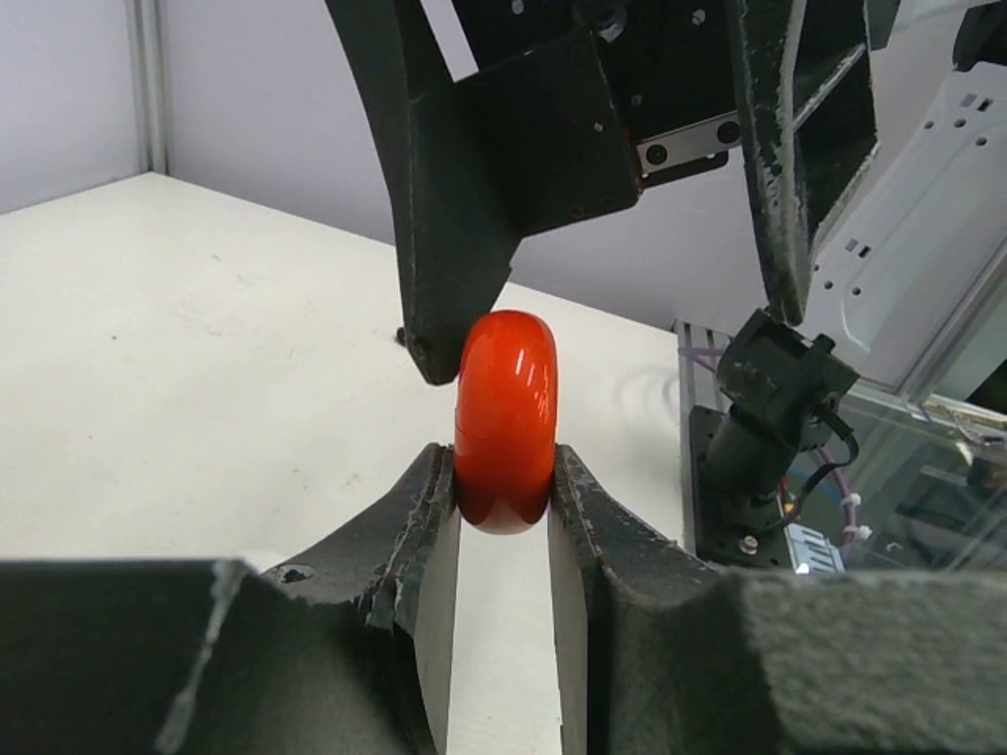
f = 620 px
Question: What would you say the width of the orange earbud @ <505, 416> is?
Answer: 0.7 inches.

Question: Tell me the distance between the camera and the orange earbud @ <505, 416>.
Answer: 4.5 inches.

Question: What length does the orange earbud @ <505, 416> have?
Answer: 1.8 inches.

